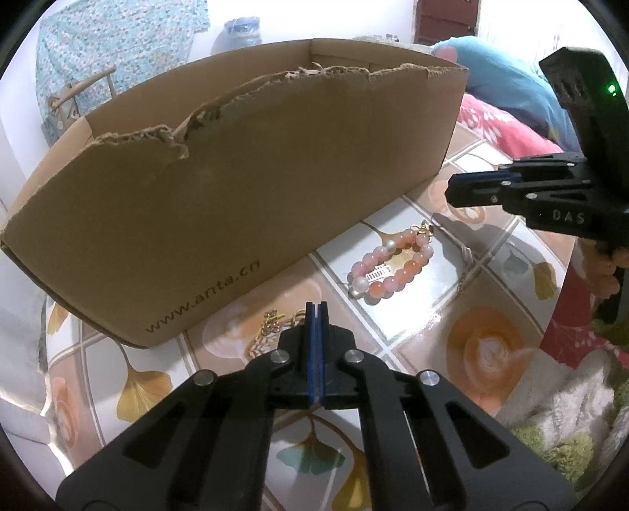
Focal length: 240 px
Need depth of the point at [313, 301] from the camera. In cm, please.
Roughly 13.6 cm.

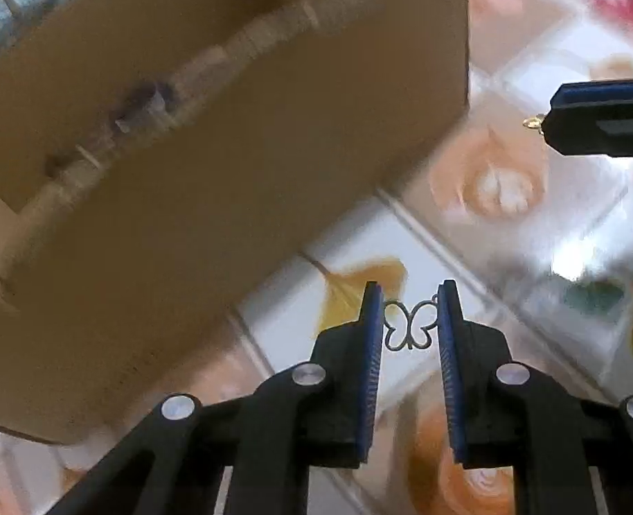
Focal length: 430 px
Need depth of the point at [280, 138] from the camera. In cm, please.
Roughly 14.5 cm.

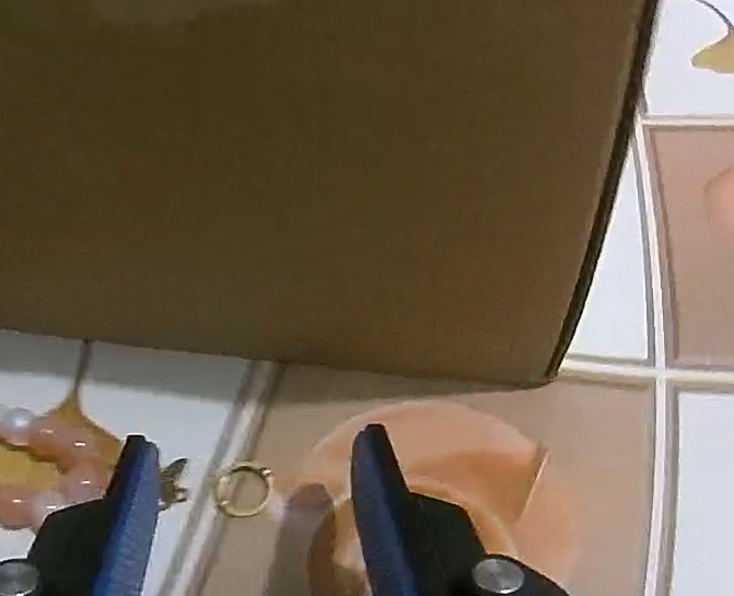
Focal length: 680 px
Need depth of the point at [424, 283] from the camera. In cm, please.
Roughly 13.3 cm.

